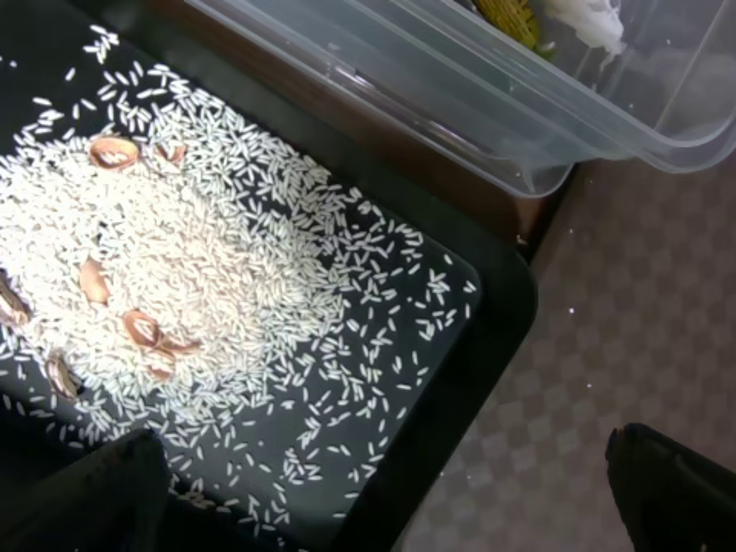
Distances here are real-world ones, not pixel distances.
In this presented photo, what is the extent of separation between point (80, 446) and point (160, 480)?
0.164m

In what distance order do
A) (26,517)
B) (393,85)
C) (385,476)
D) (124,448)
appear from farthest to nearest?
(385,476), (393,85), (124,448), (26,517)

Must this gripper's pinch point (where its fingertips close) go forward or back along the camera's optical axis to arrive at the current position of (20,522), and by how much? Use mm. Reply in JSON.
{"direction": "back", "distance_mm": 34}

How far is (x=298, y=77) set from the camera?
22.5cm

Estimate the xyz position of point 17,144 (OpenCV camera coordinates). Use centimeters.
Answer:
(-14.9, -5.6, 21.5)

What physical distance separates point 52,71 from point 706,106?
25.3cm

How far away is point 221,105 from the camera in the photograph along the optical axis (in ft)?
0.731

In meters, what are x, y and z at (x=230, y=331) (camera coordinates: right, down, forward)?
(-0.063, 0.026, 0.230)

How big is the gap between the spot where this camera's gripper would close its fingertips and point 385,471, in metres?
0.159

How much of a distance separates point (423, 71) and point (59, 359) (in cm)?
19.7

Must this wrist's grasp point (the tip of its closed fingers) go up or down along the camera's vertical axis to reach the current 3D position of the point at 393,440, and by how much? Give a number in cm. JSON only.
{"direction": "down", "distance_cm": 4.7}

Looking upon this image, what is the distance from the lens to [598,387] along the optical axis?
0.255 meters

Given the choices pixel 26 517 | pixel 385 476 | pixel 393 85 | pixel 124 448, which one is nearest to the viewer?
pixel 26 517

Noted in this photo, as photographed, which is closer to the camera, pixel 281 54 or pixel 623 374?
pixel 281 54

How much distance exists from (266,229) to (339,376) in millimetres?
77

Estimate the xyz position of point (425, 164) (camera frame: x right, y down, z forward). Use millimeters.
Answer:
(27, -53, 236)

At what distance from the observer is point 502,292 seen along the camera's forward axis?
23.0 cm

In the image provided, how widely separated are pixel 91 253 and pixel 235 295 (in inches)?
2.52

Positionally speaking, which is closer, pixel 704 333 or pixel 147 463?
pixel 147 463

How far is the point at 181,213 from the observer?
0.224m

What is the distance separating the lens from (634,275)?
25.3 centimetres

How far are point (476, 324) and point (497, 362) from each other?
2.4 centimetres

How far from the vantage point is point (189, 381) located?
0.230 meters

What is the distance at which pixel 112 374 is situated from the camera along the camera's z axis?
22.6 centimetres

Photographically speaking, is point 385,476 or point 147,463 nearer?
point 147,463

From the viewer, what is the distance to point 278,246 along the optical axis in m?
0.230

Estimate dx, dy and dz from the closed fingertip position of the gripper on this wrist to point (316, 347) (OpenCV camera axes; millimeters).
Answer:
(-26, 0, 140)
